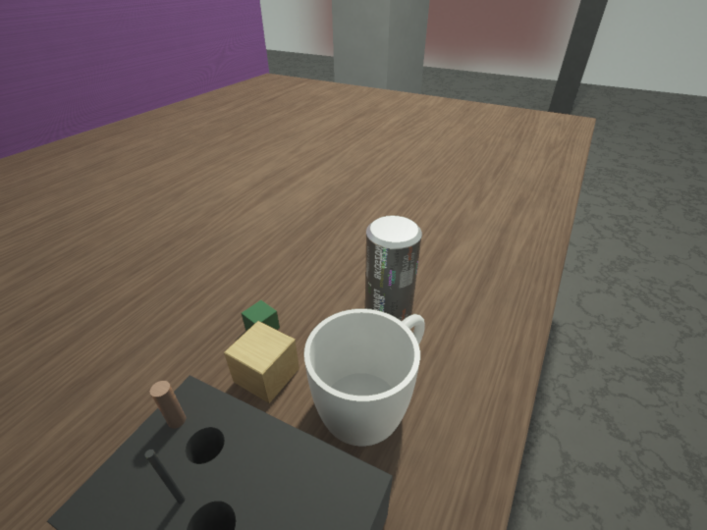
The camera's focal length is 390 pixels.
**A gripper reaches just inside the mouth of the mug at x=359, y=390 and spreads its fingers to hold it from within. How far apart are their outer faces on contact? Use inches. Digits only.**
3.4

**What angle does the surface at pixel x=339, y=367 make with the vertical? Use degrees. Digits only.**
11

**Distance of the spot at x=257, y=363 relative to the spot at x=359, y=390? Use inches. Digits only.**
4.0

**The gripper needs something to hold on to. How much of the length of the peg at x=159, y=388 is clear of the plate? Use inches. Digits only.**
1.6

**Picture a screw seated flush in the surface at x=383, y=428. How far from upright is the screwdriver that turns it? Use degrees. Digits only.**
82

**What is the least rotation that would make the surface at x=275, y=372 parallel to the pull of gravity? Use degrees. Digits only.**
0

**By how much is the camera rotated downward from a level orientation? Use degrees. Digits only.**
38

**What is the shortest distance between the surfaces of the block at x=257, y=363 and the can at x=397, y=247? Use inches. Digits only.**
3.4

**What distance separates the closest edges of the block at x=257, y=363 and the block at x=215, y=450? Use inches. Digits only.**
1.5

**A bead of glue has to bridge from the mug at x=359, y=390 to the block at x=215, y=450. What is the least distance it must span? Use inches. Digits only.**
1.1

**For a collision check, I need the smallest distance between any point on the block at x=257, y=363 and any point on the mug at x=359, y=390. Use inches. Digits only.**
1.2

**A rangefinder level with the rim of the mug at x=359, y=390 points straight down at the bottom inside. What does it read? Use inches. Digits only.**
3.1

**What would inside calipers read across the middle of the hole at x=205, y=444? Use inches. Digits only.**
1.0

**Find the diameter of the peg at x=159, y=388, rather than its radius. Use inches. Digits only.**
0.5

